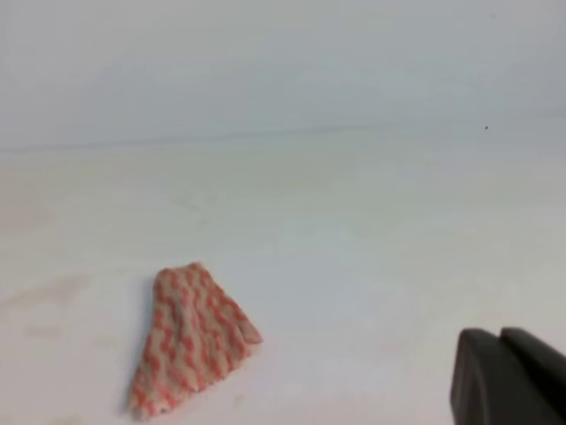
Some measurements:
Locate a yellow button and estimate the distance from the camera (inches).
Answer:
not in frame
